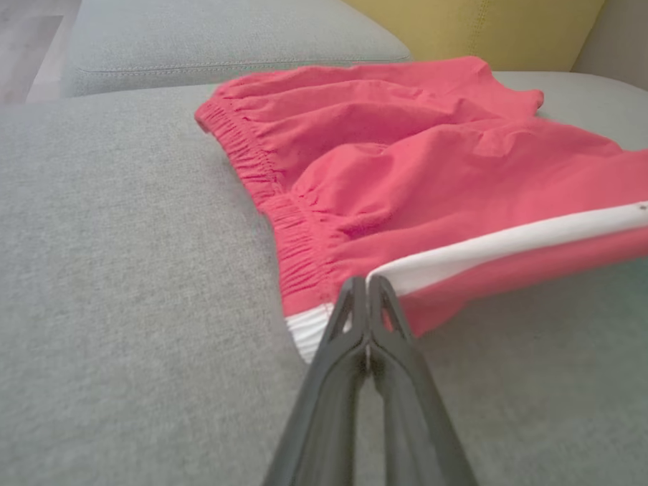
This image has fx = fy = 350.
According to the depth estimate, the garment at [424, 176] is 174 mm from the camera.
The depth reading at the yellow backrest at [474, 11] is 548 mm.
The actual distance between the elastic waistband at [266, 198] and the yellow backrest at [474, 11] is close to 581 mm.
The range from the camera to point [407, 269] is 111 mm.
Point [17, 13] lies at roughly 1825 mm from the camera.
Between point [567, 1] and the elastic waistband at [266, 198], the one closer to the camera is the elastic waistband at [266, 198].
